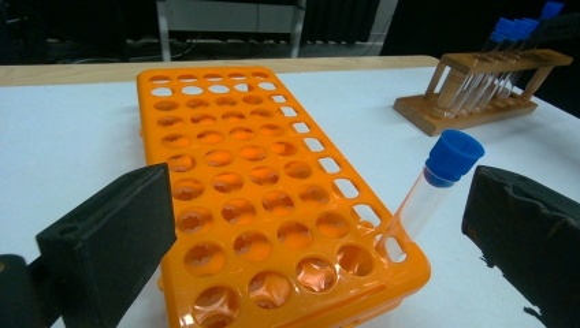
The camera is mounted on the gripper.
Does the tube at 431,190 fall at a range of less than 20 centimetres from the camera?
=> yep
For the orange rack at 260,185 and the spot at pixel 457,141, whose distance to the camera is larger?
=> the orange rack at 260,185
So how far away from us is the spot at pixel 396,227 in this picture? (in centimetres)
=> 14.5 centimetres
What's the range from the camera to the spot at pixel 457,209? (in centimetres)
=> 25.9 centimetres
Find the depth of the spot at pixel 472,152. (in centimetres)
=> 10.9 centimetres
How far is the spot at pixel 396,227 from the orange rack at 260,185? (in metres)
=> 0.079 metres
